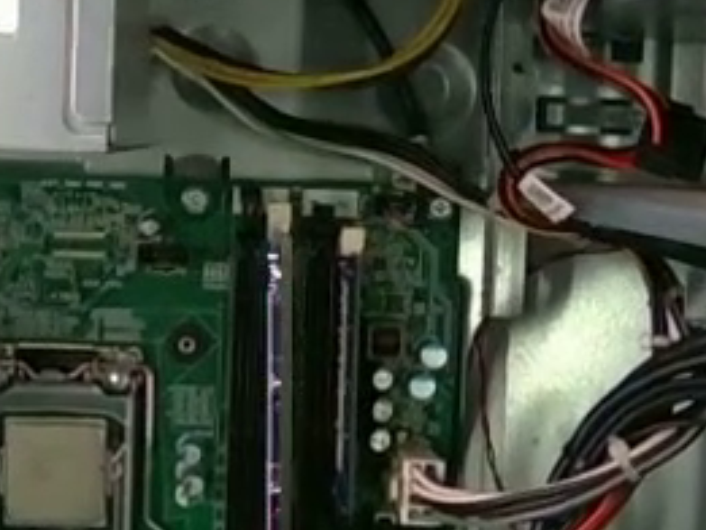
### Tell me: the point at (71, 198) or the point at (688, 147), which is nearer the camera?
The point at (688, 147).

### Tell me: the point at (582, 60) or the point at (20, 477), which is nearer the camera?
The point at (582, 60).

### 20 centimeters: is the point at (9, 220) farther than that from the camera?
Yes.

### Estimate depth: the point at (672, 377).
28.2 centimeters.

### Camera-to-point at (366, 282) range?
32.4 centimeters.

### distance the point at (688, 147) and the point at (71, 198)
16.9 centimeters.

